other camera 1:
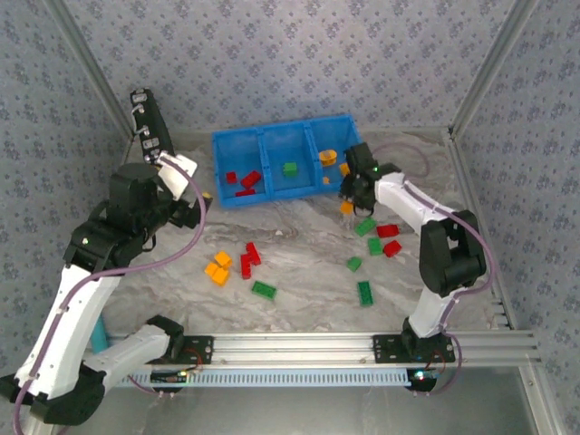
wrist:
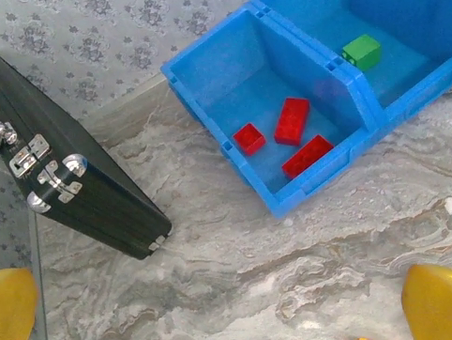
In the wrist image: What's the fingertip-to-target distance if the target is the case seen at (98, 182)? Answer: 28.5 cm
